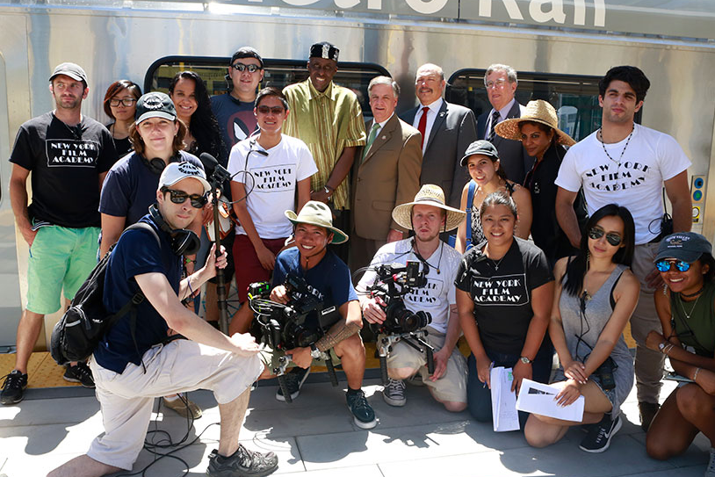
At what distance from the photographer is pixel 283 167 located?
376cm

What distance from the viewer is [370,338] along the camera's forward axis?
463 centimetres

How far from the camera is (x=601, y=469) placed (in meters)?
3.11

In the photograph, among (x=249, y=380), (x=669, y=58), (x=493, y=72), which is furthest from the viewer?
(x=669, y=58)

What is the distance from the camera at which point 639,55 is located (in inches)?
191

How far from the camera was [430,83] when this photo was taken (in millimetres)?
4087

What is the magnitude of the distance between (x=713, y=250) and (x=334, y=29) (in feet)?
11.5

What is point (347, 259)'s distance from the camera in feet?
14.8

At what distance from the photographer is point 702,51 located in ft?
16.4

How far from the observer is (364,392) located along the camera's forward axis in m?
3.86

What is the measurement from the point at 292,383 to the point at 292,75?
1979 mm

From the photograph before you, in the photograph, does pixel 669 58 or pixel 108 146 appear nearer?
pixel 108 146

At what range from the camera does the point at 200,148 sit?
3.88 m

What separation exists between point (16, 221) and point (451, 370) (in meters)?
2.69

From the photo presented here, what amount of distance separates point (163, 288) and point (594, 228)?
2.10 meters

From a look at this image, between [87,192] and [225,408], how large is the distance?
1.65 metres

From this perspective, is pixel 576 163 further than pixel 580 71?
No

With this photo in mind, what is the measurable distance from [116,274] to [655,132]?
284 centimetres

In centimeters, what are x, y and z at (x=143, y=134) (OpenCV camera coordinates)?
(-107, -52, 316)

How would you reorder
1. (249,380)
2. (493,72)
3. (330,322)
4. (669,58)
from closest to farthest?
(249,380), (330,322), (493,72), (669,58)

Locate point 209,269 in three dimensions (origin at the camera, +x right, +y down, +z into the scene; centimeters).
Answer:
(-67, 14, 288)

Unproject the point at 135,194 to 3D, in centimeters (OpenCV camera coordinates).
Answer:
(-113, -22, 323)

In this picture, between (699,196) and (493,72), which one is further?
(699,196)
